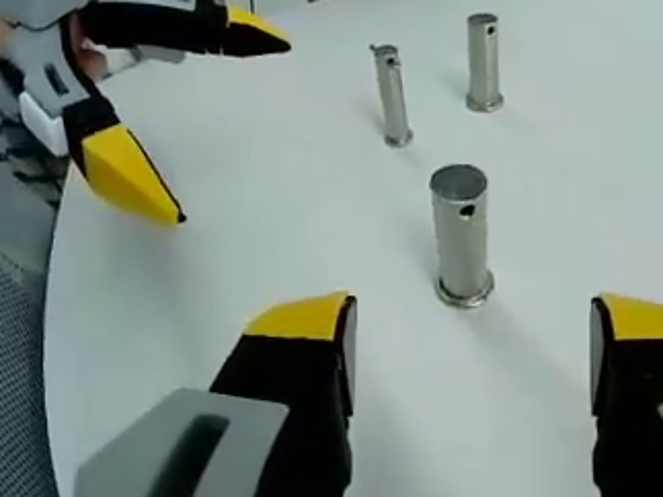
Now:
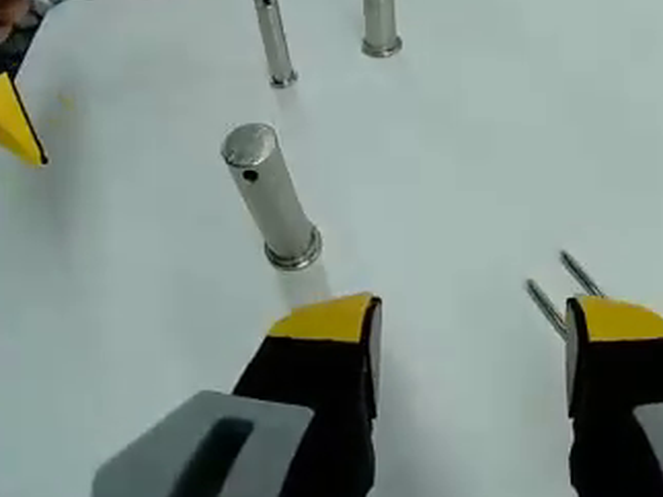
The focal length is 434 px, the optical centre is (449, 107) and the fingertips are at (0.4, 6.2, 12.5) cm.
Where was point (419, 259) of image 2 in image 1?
[561, 288]
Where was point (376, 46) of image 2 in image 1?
[481, 101]
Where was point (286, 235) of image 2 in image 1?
[470, 274]
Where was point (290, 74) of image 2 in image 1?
[407, 133]
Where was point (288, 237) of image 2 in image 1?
[471, 276]
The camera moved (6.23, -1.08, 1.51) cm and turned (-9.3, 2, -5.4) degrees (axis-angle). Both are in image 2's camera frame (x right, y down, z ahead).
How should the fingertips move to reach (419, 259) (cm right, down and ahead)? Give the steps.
In image 1: (561, 288)
Lens distortion: too large to triangulate
Depth by eye ≈ 17.9 cm
Right of the camera ≈ -1.3 cm
Down from the camera ≈ 6.6 cm
From the fingertips = (right, down, depth) - fingertips = (-1.3, 6.6, 17.9) - (0.4, 6.2, 12.5) = (-1.7, 0.4, 5.4) cm
Between the fingers? no
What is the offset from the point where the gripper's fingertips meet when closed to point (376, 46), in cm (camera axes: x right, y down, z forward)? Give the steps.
In image 1: (481, 101)
Lens distortion: small
With the camera's turn undone = (481, 101) rotated by (9.3, -2, 5.4) degrees = (470, 32)
Disparity in x = 470 - 376 = 94 px
Pixels from centre = 470 - 449 = 21 px
Depth = (focal length * move right - pixels from centre * move ahead) / disparity = (434 * 6.23 - 21 * 1.51) / 94 = (2703.82 - 31.71) / 94 = 2672.11 / 94 = 28.4 cm
Right of the camera ≈ -4.9 cm
Down from the camera ≈ -4.1 cm
From the fingertips = (right, down, depth) - fingertips = (-4.9, -4.1, 28.4) - (0.4, 6.2, 12.5) = (-5.3, -10.3, 15.9) cm
Between the fingers? no
